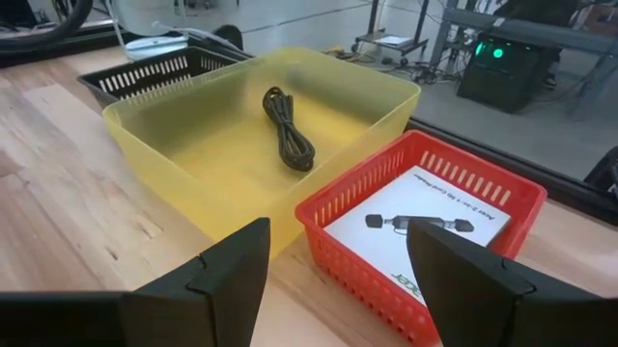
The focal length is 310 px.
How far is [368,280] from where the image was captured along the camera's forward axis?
0.592 feet

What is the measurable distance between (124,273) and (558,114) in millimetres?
3047

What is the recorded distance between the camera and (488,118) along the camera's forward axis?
2314 mm

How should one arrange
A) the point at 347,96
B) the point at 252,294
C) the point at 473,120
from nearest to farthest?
the point at 252,294 → the point at 347,96 → the point at 473,120

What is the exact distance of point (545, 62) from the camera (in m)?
2.250

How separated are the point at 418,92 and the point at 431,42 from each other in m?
3.231

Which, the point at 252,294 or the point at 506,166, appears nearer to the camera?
the point at 252,294

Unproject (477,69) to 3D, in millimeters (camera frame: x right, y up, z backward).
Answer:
(1332, 844, -2492)

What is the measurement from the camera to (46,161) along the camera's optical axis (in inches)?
12.10

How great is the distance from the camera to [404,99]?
34.8cm

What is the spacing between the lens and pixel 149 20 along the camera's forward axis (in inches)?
20.02

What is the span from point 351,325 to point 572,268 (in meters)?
0.186

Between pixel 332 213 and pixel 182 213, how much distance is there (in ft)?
0.424

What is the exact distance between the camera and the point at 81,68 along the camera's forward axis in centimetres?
48.6

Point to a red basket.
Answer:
(424,217)

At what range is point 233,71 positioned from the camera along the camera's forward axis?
13.95 inches

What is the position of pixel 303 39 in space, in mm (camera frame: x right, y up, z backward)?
(-77, 1530, -3515)

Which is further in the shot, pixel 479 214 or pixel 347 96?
pixel 347 96
